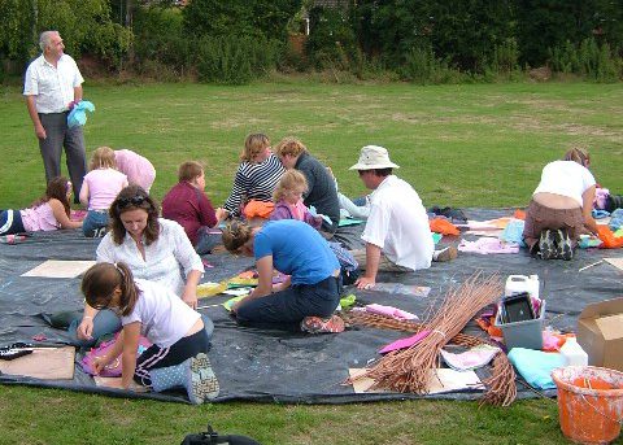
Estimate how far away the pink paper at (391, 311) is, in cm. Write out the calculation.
Edge pixels: (366, 305), (418, 319)
Real size ≈ 40.9 cm
Size in the image = sqrt((418 - 366)^2 + (319 - 305)^2) = 54 px
Focal length ≈ 890 px
Depth = focal length * real size / size in the image = 890 * 40.9 / 54 = 674.1 cm
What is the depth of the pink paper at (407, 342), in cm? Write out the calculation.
Edge pixels: (379, 352), (428, 334)
Real size ≈ 34.9 cm
Size in the image = sqrt((428 - 379)^2 + (352 - 334)^2) = 52 px
Depth = focal length * real size / size in the image = 890 * 34.9 / 52 = 597.3 cm
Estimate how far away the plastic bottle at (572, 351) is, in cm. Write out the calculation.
Edge pixels: (573, 336), (574, 366)
Real size ≈ 17.8 cm
Size in the image = sqrt((574 - 573)^2 + (366 - 336)^2) = 30 px
Depth = focal length * real size / size in the image = 890 * 17.8 / 30 = 528.1 cm
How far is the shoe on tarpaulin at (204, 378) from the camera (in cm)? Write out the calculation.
Edge pixels: (201, 353), (201, 404)
Real size ≈ 30.5 cm
Size in the image = 404 - 353 = 51 px
Depth = focal length * real size / size in the image = 890 * 30.5 / 51 = 532.3 cm
